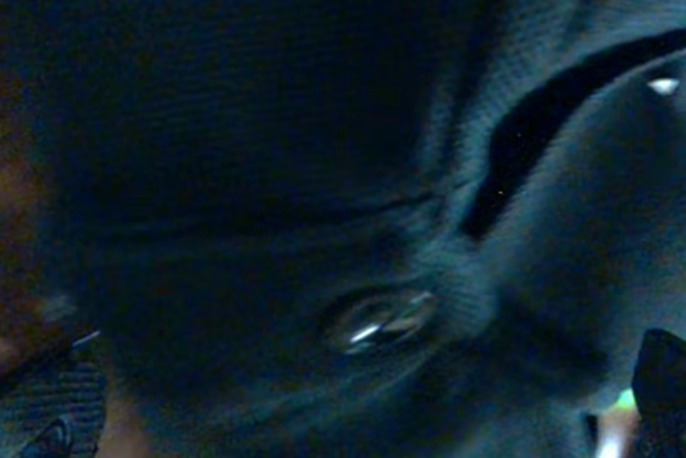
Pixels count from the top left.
Q1. Quick one: fingertip distance to the navy garment seen at <339, 46>?
A1. 2.2 inches.

